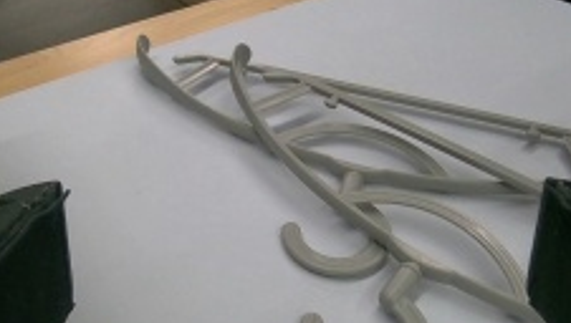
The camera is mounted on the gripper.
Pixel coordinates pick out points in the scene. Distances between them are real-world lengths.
Measured point to point, the spot at pixel column 89, row 87 and the spot at pixel column 327, row 160 are 208mm apart.
The distance from the camera to the spot at pixel column 501, row 117 is 424mm.
The z-distance from the camera to the spot at pixel column 89, row 87 is 439mm.
From the viewpoint of this photo, the spot at pixel column 125, row 16 is 1875mm away.
